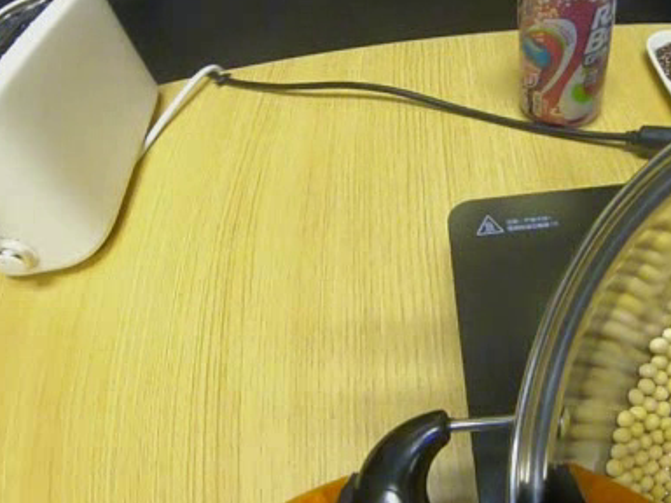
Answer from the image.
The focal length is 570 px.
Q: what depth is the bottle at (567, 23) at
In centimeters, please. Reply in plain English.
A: 21.8 cm, roughly.
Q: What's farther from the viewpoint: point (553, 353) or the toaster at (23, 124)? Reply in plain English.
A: That's the toaster at (23, 124).
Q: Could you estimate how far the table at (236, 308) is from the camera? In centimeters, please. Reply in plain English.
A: It's 26.0 cm away.
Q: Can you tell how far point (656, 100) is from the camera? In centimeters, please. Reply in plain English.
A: That's 27.6 cm.
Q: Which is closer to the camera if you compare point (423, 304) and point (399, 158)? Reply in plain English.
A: Point (423, 304).
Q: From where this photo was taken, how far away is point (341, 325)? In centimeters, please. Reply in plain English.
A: It's about 24.0 cm away.
